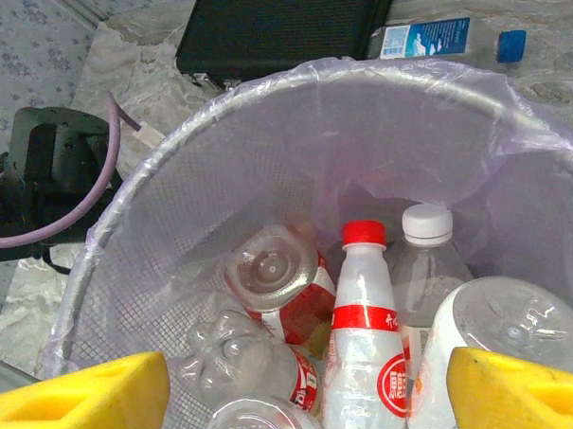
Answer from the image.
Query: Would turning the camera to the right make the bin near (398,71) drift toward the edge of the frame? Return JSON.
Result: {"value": "no"}
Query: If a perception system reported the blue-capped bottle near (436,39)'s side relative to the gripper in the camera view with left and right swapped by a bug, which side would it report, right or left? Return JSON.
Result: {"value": "left"}
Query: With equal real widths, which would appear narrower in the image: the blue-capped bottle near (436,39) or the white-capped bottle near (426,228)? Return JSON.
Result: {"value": "the blue-capped bottle"}
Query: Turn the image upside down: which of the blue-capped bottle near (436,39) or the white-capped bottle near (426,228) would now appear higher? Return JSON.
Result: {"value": "the white-capped bottle"}
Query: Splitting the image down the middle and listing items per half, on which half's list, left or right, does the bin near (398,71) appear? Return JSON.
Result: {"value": "right"}
